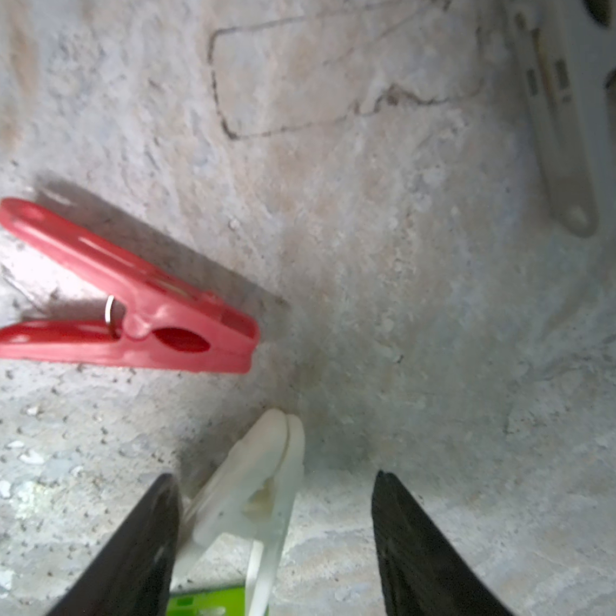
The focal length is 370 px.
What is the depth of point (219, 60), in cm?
7.2
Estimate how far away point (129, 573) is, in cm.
6.6
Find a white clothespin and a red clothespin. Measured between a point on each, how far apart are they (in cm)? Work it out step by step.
White clothespin: at (243, 504), depth ≈ 9.3 cm
Red clothespin: at (181, 330), depth ≈ 7.9 cm
Difference across the image ≈ 4.5 cm
Depth difference = 9.3 - 7.9 = 1.4 cm
Straight-line distance = √(difference across the image² + depth difference²) = √(4.5² + 1.4²) = 4.7 cm
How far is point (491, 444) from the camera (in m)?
0.106
